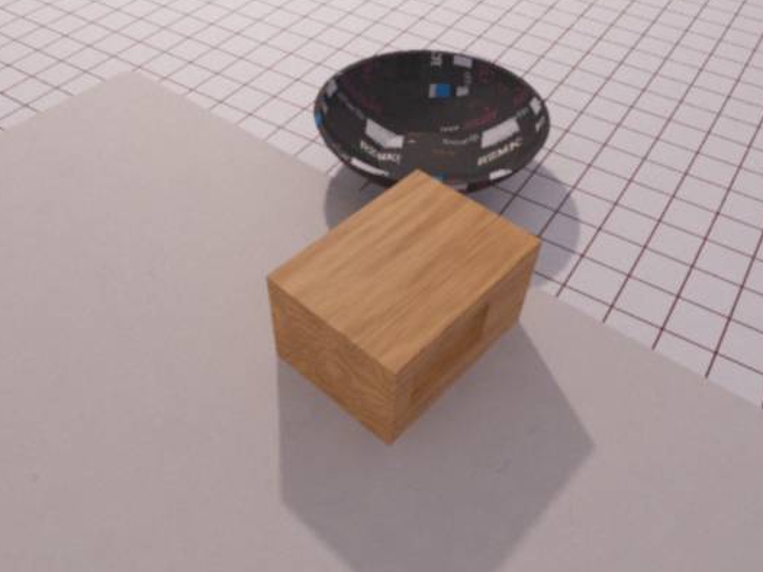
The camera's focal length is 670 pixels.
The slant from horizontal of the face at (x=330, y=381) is 90 deg.
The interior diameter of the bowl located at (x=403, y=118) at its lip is 12 cm.
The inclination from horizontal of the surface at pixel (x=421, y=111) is 37 deg.
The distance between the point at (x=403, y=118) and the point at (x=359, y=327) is 21 cm.
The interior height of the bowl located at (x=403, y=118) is 3 cm.
